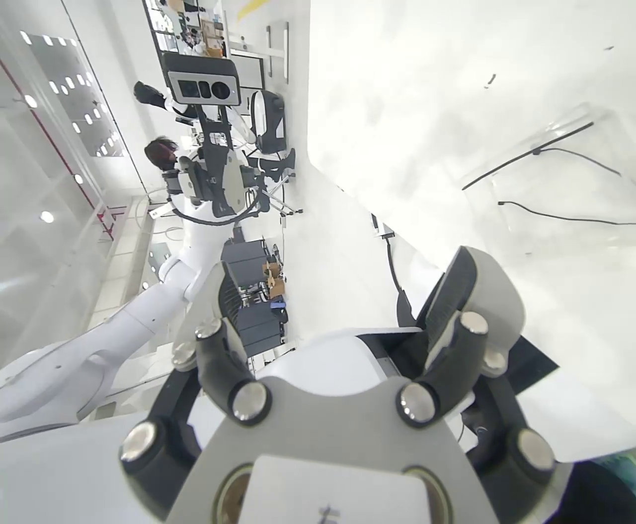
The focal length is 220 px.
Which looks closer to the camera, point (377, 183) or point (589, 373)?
point (589, 373)

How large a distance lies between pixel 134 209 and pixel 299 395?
774.0 cm

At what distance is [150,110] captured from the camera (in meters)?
4.935

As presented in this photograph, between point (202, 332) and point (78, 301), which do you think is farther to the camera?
point (78, 301)

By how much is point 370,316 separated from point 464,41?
176.8cm

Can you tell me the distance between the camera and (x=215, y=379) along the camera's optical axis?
0.065 meters

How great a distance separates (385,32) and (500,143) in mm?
240

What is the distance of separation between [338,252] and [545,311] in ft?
6.237

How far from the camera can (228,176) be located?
21.4cm

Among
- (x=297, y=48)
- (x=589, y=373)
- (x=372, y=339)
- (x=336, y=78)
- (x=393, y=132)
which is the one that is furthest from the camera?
(x=297, y=48)

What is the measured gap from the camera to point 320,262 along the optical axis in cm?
254.1

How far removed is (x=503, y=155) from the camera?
0.706 feet

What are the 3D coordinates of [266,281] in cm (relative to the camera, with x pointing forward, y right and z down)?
(446.0, -142.4, 72.9)

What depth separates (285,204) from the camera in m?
3.014

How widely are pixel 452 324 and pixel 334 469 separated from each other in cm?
5.3

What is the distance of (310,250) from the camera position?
2.774 m

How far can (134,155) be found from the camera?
5191 mm

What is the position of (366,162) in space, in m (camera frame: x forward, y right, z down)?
(0.403, 0.054, -0.152)

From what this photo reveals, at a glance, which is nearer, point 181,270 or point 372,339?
point 181,270

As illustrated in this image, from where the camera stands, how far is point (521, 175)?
20.6 cm

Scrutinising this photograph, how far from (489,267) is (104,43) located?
7.219 metres

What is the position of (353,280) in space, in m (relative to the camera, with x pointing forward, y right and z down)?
(1.949, 0.139, 0.308)

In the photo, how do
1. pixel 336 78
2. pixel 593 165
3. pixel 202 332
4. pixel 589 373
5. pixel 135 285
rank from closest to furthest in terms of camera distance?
pixel 202 332, pixel 593 165, pixel 589 373, pixel 336 78, pixel 135 285
